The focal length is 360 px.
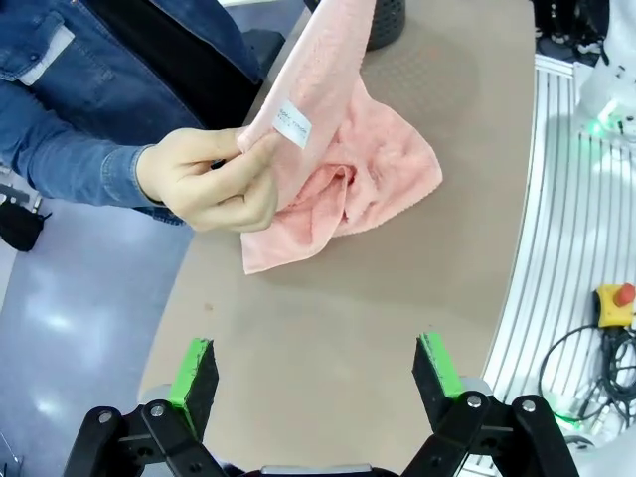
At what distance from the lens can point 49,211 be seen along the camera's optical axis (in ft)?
7.685

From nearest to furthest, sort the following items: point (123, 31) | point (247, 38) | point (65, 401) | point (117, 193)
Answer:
1. point (117, 193)
2. point (123, 31)
3. point (247, 38)
4. point (65, 401)

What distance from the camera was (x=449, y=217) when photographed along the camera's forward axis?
1.906 ft

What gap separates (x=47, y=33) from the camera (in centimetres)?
34.7

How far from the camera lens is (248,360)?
613 millimetres

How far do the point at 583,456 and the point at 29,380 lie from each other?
3080 millimetres

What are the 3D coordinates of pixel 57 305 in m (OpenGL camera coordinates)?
(-1.806, -0.426, -2.034)

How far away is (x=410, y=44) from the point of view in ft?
2.322

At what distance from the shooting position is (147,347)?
5.648ft

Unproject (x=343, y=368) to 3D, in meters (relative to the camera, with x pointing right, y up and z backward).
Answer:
(0.043, -0.201, -0.563)

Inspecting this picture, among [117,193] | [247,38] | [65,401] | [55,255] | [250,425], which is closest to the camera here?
[117,193]

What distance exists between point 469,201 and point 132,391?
1886 mm

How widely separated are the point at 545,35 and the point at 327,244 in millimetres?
1940

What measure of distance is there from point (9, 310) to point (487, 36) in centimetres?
348.1

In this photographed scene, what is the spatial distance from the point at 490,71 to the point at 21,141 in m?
0.851

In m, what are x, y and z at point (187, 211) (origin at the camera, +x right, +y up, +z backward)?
(-0.106, 0.027, -0.282)

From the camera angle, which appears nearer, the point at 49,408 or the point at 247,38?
the point at 247,38

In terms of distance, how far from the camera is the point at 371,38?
26.98 inches

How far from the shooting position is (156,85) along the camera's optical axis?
535 mm

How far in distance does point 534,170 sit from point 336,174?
0.455 meters

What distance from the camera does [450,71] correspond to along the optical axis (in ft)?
2.162

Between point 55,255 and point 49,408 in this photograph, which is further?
point 55,255

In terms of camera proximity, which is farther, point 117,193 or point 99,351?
point 99,351
